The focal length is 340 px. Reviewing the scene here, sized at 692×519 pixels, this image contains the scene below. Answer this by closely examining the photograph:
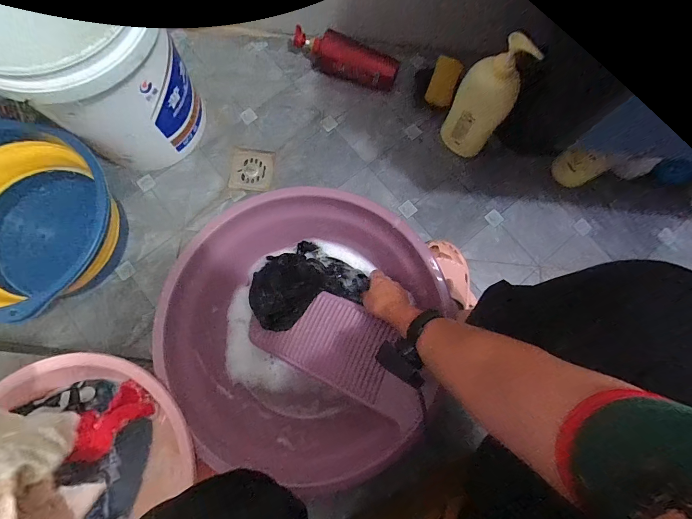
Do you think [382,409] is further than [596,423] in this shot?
Yes

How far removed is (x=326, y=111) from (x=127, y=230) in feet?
1.781

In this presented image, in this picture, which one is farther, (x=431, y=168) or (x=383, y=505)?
(x=431, y=168)

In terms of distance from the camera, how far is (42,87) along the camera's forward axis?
49.3 cm

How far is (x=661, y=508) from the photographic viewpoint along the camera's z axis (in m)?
0.170

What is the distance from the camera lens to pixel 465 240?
801 mm

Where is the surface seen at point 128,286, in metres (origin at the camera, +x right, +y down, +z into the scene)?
(-0.468, 0.057, 0.726)

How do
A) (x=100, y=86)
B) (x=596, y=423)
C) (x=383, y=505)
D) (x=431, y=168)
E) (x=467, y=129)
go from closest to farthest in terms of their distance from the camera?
1. (x=596, y=423)
2. (x=100, y=86)
3. (x=383, y=505)
4. (x=467, y=129)
5. (x=431, y=168)

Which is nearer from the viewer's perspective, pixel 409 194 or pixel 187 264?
pixel 187 264

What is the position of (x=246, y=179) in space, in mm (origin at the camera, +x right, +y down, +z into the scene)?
(-240, -194, 814)

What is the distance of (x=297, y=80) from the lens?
0.869 meters

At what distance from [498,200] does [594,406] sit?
64.0 cm

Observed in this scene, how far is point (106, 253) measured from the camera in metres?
0.679

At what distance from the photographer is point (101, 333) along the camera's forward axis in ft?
2.307

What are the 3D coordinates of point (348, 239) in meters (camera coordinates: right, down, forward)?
(0.005, -0.041, 0.695)

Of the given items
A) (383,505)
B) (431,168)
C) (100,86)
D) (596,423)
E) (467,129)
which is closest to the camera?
(596,423)

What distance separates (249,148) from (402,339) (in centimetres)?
61.7

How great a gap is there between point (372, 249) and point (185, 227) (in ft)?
1.434

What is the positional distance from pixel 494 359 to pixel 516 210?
557 mm

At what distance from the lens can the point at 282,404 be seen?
66.9cm

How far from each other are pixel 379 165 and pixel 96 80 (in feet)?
1.820

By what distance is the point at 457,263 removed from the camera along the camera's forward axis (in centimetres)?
72.2

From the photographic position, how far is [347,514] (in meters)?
0.629
